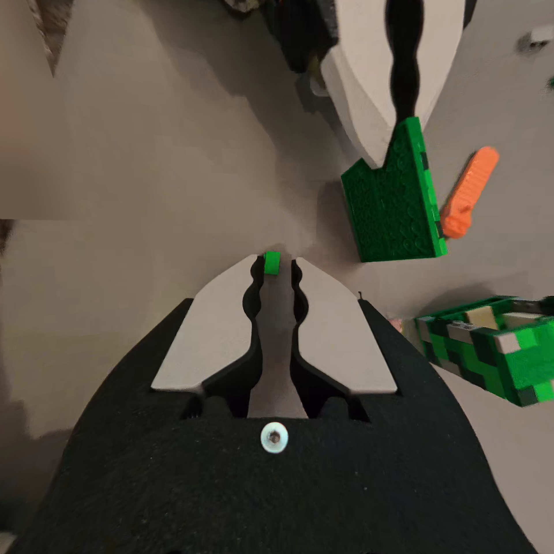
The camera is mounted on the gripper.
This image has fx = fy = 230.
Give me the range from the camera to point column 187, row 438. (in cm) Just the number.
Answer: 4.9
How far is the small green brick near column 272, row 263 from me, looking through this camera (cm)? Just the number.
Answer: 16.2
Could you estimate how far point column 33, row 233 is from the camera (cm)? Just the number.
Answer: 17.1
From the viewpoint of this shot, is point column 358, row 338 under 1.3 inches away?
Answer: No
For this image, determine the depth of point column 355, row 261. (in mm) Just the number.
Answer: 172
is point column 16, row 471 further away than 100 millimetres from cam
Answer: Yes
